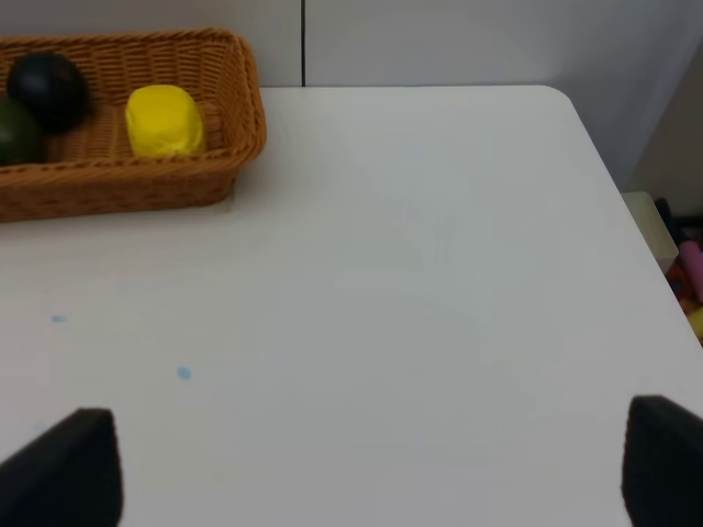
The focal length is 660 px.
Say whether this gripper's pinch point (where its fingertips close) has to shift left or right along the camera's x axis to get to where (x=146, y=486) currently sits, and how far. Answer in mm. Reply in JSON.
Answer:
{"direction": "left", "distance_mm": 122}

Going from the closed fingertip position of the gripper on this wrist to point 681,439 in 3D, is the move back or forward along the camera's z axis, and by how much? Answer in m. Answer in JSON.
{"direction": "back", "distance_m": 0.020}

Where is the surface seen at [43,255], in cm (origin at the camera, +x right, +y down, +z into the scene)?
(-23.2, -0.9, 50.5)

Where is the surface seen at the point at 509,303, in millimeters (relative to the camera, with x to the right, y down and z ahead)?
(119, 27, 496)

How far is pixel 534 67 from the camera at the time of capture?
2.271 ft

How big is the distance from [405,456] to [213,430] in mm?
120

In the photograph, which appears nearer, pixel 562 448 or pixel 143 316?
pixel 562 448

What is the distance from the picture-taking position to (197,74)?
2.049ft

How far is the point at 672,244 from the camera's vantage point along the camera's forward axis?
2.607ft

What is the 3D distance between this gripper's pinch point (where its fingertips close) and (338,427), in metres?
0.306

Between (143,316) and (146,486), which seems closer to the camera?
(146,486)

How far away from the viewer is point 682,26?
2.209ft

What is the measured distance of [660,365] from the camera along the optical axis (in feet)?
1.523

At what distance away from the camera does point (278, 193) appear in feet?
1.865

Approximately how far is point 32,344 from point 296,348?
6.95 inches

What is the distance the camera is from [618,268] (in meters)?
0.527

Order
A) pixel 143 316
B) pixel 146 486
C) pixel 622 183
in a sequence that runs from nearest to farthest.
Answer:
1. pixel 146 486
2. pixel 143 316
3. pixel 622 183

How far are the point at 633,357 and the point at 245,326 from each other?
273 mm

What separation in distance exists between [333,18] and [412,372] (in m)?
0.360

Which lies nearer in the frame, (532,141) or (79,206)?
(79,206)

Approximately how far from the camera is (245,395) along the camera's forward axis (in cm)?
43.0

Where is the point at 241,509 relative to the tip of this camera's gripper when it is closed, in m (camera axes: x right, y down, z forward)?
(-0.067, 0.107, 0.260)

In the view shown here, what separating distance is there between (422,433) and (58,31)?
1.577 ft

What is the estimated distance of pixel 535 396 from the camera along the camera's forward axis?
17.33 inches

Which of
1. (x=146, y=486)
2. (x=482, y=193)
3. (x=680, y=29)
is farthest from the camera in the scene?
(x=680, y=29)

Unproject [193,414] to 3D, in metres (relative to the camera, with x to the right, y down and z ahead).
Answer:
(-0.099, 0.093, 0.419)

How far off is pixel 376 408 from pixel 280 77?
0.382 metres
